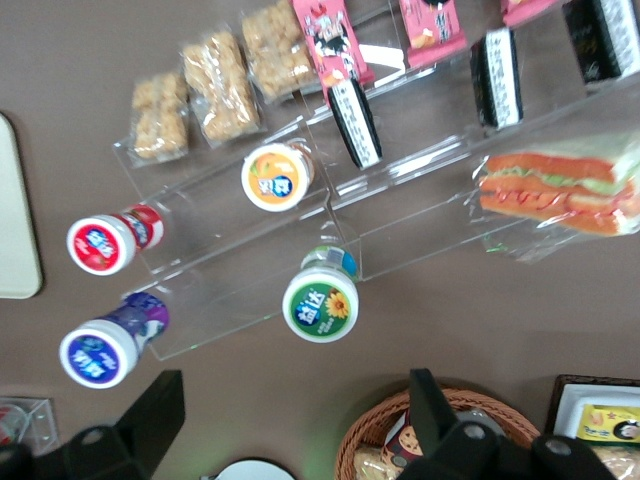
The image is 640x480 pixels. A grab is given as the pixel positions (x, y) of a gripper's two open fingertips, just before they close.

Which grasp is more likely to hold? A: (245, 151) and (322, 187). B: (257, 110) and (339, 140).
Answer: A

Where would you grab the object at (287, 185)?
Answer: [[261, 136], [300, 212]]

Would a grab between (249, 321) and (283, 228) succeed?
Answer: No

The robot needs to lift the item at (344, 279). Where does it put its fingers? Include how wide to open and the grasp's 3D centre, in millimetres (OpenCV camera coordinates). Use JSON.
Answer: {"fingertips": [[276, 282], [370, 303]], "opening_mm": 76, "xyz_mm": [-1, 42, 306]}

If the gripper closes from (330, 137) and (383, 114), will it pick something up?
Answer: Yes

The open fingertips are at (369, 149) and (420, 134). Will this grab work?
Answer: No

